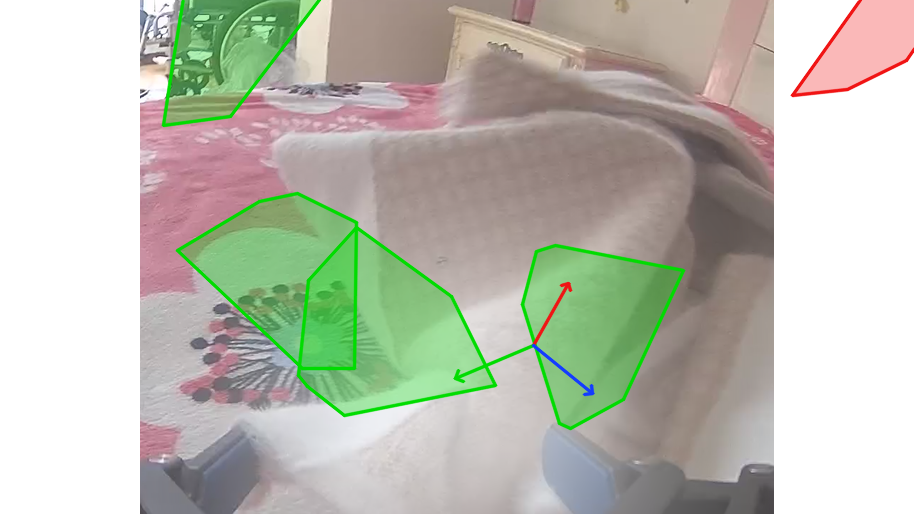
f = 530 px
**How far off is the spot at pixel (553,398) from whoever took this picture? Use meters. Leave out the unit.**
0.16

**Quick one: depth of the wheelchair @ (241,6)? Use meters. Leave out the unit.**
1.73

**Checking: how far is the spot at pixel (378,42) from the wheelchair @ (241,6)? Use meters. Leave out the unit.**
0.60

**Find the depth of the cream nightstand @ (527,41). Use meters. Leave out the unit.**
1.37

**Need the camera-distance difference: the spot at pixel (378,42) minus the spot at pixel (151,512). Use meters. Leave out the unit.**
1.58

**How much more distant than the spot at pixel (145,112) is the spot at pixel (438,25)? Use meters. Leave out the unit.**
1.18

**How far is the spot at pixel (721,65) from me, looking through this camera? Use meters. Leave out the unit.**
1.24

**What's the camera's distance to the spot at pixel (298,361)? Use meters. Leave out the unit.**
0.26

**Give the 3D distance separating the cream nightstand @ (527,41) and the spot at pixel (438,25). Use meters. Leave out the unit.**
0.48

